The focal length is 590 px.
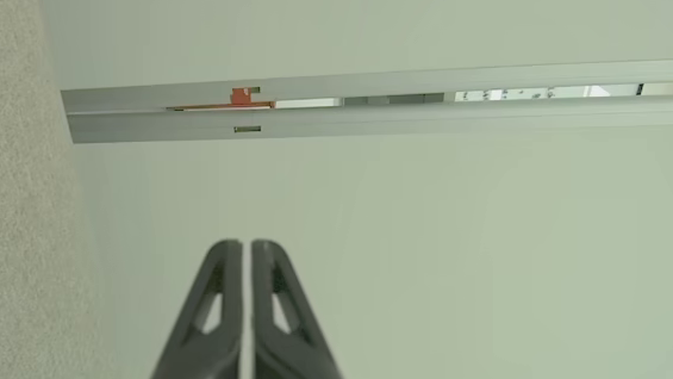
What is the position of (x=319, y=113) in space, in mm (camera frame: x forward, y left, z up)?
(757, 22, 97)

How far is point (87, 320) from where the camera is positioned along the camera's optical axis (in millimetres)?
404

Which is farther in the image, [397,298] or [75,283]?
[397,298]

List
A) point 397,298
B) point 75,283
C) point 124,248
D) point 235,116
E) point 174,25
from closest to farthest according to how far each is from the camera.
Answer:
point 75,283
point 174,25
point 235,116
point 124,248
point 397,298

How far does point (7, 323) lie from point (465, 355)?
0.82 metres

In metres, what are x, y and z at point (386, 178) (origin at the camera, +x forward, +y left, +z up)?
(0.810, -0.065, 0.015)

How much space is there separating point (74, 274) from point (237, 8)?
408mm

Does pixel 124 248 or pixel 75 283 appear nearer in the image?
pixel 75 283

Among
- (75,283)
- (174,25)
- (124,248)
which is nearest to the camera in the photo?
(75,283)

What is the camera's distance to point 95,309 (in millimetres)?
423

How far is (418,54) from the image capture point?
0.74 meters

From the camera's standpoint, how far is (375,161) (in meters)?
0.80

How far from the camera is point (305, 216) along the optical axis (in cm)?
82.1

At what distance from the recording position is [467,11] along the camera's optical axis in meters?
0.72

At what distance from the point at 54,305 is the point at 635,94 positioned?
73.9 centimetres

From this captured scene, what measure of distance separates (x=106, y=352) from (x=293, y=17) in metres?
0.44

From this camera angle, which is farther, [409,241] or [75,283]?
[409,241]

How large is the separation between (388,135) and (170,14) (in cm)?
31.3

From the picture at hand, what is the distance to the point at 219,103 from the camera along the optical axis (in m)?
0.73

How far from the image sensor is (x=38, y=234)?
324 millimetres

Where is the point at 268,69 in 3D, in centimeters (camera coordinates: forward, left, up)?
(72.0, 8.4, 14.8)

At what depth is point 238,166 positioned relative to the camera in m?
0.77
